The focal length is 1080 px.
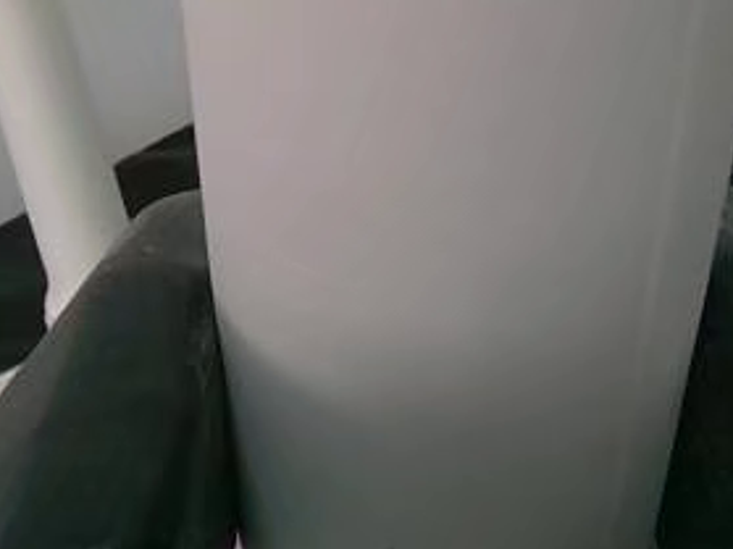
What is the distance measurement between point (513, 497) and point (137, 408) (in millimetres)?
24

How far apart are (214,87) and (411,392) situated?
0.071ft

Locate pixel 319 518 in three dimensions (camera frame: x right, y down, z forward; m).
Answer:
(-0.003, 0.016, 0.074)

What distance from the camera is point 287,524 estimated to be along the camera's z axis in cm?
7.7

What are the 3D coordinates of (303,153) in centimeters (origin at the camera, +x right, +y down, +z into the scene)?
(-0.4, -0.7, 6.0)

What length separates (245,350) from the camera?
7.0cm

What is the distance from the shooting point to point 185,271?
0.073 m

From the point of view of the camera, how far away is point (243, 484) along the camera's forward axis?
79 millimetres

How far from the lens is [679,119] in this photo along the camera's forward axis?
2.34 inches

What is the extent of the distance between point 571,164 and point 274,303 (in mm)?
20

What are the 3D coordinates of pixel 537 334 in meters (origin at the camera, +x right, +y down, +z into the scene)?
(0.010, 0.003, 0.063)

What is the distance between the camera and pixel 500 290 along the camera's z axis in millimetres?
61

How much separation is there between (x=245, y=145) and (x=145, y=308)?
14mm

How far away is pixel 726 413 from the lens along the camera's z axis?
0.070m

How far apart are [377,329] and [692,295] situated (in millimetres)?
20

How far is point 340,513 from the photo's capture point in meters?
0.073

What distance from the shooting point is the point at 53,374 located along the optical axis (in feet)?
0.211
